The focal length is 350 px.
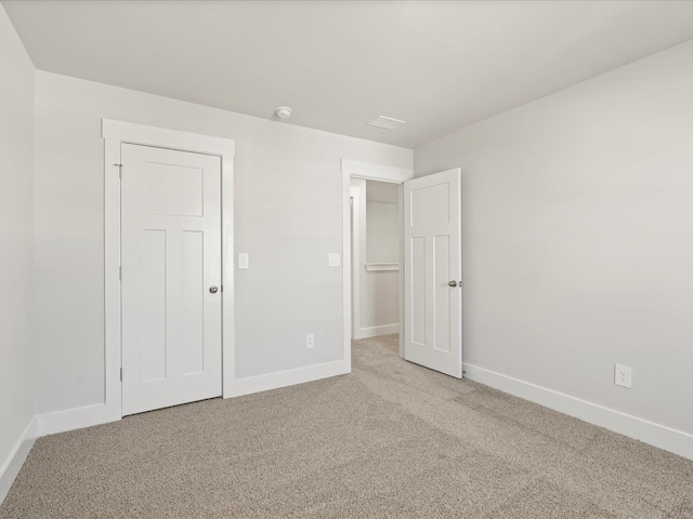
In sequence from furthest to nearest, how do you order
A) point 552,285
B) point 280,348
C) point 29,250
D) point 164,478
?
point 280,348, point 552,285, point 29,250, point 164,478

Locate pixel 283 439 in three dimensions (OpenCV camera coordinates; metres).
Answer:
(-0.40, 1.14, 2.18)

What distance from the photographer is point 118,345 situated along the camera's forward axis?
246cm

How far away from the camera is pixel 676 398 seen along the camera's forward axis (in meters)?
2.04

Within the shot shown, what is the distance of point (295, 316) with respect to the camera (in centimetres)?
321

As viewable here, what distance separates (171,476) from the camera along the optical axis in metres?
1.81

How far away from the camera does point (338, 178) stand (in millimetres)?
3471

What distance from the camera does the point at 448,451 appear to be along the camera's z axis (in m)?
2.03

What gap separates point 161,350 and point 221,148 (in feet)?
5.47

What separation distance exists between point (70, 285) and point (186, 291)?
0.72 meters

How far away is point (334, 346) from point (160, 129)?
239 centimetres

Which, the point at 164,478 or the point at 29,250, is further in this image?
the point at 29,250

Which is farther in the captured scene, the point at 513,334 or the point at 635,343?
the point at 513,334

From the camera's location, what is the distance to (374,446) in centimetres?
209

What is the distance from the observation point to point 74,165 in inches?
92.3

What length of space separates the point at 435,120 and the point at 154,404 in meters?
3.31

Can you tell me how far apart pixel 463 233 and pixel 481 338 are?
102cm

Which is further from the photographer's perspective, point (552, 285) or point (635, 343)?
point (552, 285)

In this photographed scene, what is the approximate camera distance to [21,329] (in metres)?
1.97

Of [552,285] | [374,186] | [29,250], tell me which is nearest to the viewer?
[29,250]

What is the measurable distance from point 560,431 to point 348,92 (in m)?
2.78

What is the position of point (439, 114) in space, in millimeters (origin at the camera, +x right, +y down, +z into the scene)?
(805, -1267, 3010)

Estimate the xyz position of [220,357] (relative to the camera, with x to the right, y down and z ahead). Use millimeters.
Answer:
(-1037, 805, 2844)
